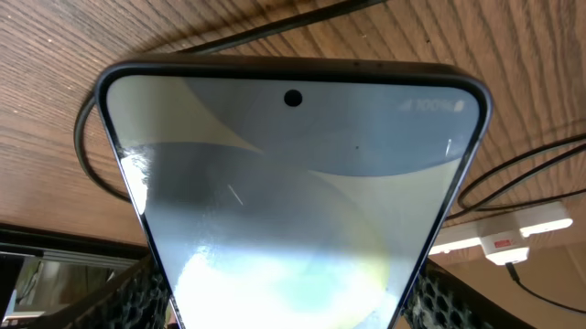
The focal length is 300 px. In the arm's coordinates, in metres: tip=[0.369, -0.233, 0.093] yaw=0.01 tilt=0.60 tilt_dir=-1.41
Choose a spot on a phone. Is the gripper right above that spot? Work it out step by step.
Phone: at (294, 158)
Where the gripper would land: (290, 270)
Error right in the picture ≈ 0.002 m
Error up in the picture ≈ 0.043 m
Picture right, in the arm's axes = (cos(yaw), sin(yaw)) = (cos(0.01), sin(0.01)) = (1.000, 0.010)
Picture up, in the arm's axes = (-sin(yaw), cos(yaw)) = (-0.010, 1.000)
Move = error right × picture right + error up × picture up = 0.002 × (1.000, 0.010) + 0.043 × (-0.010, 1.000) = (0.002, 0.043) m
New position = tip + move = (0.369, -0.233) + (0.002, 0.043) = (0.371, -0.190) m
Length of the move = √(0.002² + 0.043²) = 0.043 m
Lined up (within 0.02 m)? 0.043 ≥ 0.02, so no
